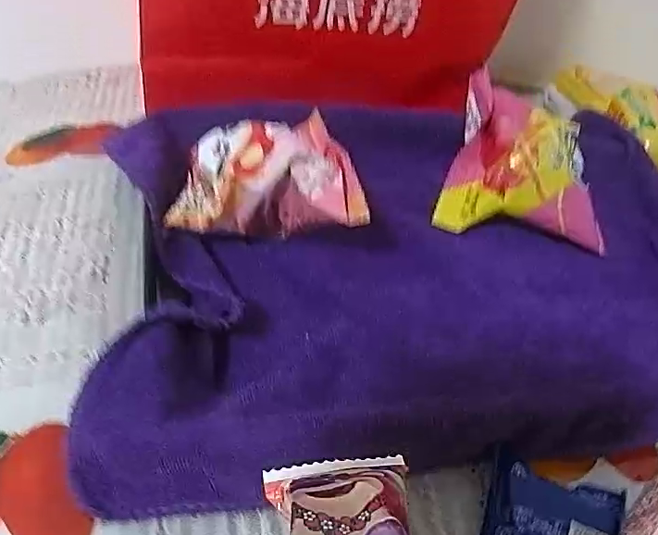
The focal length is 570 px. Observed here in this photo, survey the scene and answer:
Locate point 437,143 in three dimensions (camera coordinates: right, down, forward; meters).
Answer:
(0.064, -0.079, 0.341)

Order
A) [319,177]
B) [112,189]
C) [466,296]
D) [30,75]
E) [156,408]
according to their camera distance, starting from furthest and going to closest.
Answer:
[30,75]
[112,189]
[466,296]
[319,177]
[156,408]

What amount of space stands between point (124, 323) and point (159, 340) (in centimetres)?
5.9

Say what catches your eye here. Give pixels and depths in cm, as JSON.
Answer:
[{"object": "purple towel", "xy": [443, 338], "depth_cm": 25.0}, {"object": "pink-yellow triangular pouch", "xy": [522, 176], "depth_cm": 29.4}, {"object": "pink-silver pouch", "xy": [272, 180], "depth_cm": 24.0}]

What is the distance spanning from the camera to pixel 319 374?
0.732ft

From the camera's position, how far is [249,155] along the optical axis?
243mm

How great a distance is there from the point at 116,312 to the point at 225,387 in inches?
2.66

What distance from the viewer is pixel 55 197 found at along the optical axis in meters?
0.295

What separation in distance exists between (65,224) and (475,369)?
0.217 metres

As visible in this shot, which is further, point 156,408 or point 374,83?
point 374,83

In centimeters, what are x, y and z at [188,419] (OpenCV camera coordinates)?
(-4.4, 4.6, 16.8)

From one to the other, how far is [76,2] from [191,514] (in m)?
0.391

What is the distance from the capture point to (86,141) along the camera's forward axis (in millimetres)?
341

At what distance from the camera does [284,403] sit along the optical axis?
197mm

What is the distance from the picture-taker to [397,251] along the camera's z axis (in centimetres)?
28.7

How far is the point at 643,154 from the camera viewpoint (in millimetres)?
364

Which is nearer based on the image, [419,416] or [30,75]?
[419,416]

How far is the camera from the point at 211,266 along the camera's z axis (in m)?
0.248
